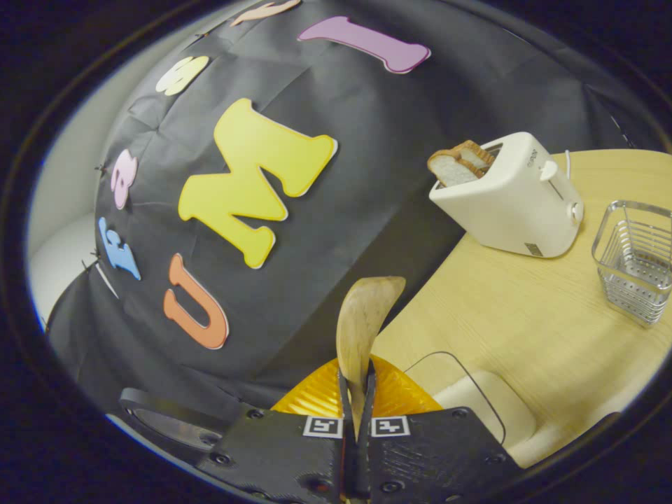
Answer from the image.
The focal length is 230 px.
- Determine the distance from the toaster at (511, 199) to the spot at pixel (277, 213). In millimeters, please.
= 425
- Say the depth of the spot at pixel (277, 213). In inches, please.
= 18.7
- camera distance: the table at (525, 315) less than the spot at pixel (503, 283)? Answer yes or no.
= Yes.
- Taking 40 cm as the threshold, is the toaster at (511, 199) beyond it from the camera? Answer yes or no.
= No.
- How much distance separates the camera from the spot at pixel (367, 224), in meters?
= 0.461
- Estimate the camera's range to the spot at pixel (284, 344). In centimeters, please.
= 59.5
